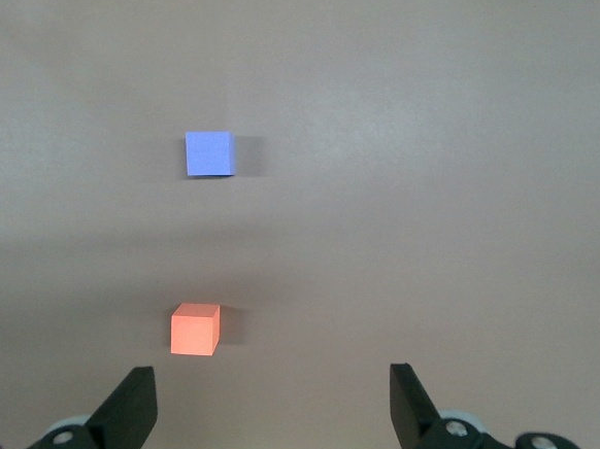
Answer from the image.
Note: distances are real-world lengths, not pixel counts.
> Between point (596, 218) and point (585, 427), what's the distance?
About 36.5 cm
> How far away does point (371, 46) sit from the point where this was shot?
About 59.0 cm
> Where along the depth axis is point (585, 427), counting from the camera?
About 68.2 cm
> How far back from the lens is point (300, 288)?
About 64.1 cm
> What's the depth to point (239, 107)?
About 59.9 cm
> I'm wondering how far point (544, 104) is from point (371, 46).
About 28.0 cm
